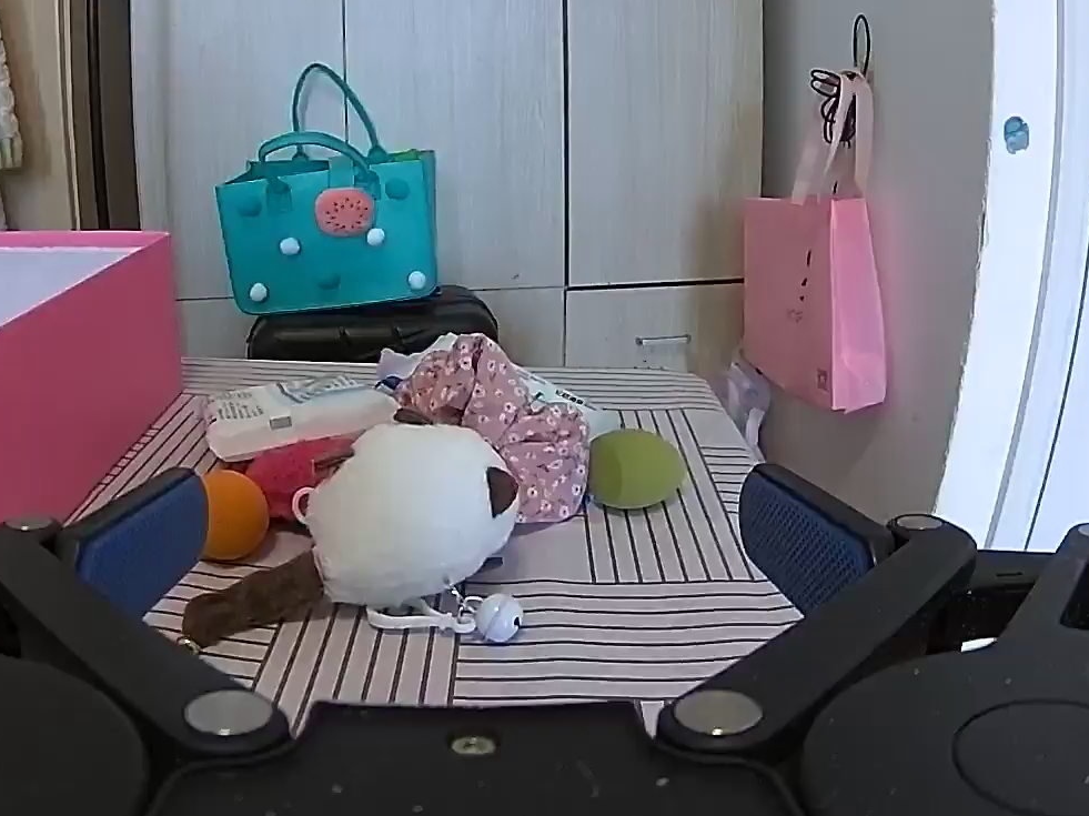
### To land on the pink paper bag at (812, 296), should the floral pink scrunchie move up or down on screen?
Up

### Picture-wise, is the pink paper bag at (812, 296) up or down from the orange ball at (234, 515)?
Up

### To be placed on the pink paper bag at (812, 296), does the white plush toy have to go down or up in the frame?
Up

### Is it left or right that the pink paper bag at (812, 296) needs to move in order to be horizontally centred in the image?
Left

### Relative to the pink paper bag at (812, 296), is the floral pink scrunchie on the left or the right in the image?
Left

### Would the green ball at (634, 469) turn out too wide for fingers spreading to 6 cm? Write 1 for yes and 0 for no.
0

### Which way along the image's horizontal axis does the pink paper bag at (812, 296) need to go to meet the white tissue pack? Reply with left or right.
Left

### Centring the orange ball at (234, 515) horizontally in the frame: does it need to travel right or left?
Right

